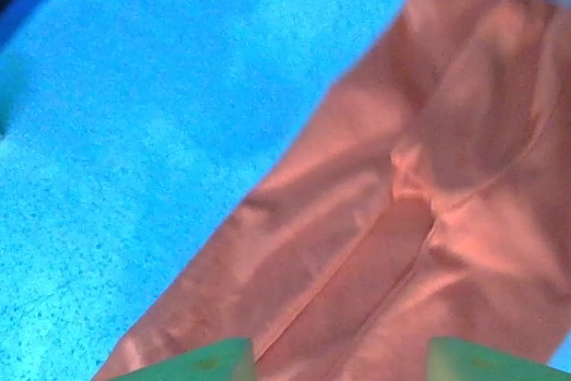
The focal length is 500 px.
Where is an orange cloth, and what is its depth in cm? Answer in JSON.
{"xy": [466, 185], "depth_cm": 32.5}
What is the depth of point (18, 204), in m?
0.48
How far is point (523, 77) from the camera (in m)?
0.35
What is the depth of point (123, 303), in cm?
40.0
